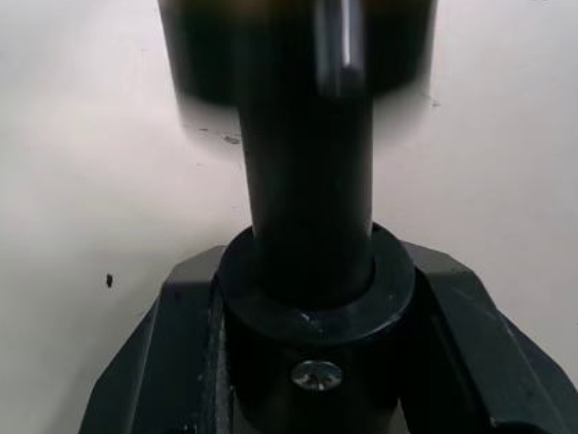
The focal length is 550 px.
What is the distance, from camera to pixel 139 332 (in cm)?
7.0

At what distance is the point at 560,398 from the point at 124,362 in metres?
0.051

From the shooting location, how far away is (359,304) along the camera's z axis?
0.074 m

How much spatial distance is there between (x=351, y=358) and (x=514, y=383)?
0.019 m

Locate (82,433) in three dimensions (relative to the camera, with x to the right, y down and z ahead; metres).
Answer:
(-0.023, 0.024, 0.061)

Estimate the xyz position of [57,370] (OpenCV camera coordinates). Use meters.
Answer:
(-0.042, 0.028, 0.097)

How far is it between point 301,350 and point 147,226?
0.061 m

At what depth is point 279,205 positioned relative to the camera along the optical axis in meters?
0.067

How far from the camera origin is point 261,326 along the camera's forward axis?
7.2 cm

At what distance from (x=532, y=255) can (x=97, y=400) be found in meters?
0.092

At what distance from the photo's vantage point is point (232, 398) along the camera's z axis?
0.085 meters

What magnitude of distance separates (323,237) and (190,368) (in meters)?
0.022

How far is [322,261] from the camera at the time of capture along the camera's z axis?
0.231 feet

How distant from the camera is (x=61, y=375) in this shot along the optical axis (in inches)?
3.81

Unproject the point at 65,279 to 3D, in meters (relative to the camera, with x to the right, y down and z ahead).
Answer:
(-0.046, 0.013, 0.110)

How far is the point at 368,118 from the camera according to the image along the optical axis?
2.48 inches

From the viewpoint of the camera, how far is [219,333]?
2.80 inches
